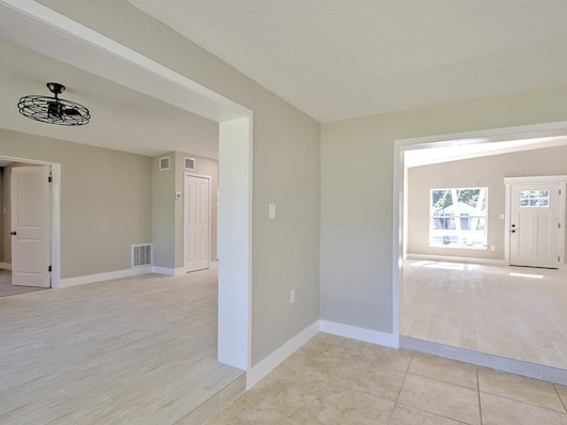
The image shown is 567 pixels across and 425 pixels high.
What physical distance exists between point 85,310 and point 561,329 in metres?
5.50

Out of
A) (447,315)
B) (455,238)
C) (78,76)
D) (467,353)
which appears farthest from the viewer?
(455,238)

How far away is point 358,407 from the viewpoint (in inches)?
85.0

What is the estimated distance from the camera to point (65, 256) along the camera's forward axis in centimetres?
477

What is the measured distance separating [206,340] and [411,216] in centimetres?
792

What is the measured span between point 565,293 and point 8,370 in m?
7.24

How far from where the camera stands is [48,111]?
9.07ft

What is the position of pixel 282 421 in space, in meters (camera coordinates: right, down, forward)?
(-0.01, 1.37, 1.98)

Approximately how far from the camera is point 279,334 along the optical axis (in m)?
2.78

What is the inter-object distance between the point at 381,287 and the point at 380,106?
1.83 meters

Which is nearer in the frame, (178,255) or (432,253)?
(178,255)

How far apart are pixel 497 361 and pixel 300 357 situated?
1745 millimetres

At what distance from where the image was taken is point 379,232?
3.21 meters

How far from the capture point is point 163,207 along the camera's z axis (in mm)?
6074

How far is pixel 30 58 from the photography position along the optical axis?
219 centimetres

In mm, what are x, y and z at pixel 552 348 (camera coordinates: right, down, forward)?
(2506, 1275, 2968)

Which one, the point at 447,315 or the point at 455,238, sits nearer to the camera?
the point at 447,315

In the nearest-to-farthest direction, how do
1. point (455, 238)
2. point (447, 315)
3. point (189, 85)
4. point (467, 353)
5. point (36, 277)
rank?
point (189, 85)
point (467, 353)
point (447, 315)
point (36, 277)
point (455, 238)

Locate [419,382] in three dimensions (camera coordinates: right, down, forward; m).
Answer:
(1.09, 1.38, 2.51)

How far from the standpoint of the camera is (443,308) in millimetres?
4186

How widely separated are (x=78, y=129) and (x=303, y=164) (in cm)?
336

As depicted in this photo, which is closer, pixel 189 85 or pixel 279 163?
pixel 189 85

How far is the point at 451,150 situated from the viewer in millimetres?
7751
